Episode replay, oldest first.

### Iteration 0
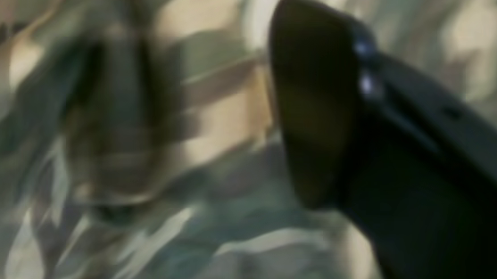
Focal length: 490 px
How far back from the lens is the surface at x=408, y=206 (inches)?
Roughly 3.0 in from the viewpoint.
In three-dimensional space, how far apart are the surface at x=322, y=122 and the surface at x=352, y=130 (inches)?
Straight line: 0.3 in.
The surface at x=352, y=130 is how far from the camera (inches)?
It's roughly 3.1 in from the lens.
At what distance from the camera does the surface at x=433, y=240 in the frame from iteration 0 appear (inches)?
It's roughly 2.9 in from the lens.
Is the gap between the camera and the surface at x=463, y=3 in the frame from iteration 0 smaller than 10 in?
yes

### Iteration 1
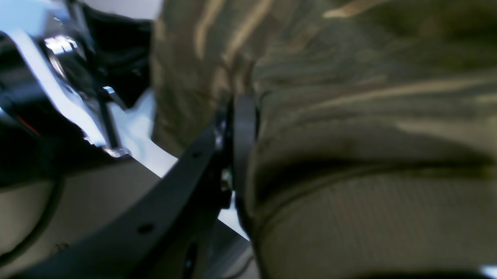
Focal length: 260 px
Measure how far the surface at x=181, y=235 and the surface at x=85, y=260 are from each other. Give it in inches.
About 0.8 in, straight-line.
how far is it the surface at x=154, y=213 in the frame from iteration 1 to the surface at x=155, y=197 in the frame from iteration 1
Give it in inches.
About 0.3 in.
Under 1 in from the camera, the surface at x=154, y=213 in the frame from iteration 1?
no
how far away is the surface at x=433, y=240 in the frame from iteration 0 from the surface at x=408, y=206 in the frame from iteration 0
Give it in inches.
Somewhere around 0.2 in.
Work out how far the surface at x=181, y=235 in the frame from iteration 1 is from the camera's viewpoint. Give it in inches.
About 2.5 in from the camera.
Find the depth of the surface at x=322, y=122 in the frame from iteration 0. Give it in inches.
It's roughly 3.4 in from the lens.
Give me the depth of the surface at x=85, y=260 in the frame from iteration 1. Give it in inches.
Approximately 2.0 in.
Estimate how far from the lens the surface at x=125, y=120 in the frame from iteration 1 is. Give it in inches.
I'd estimate 12.2 in.
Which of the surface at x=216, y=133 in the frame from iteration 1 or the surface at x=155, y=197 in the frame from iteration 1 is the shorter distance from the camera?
The surface at x=155, y=197 in the frame from iteration 1 is in front.
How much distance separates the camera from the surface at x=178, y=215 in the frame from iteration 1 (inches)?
It's roughly 2.4 in from the lens.
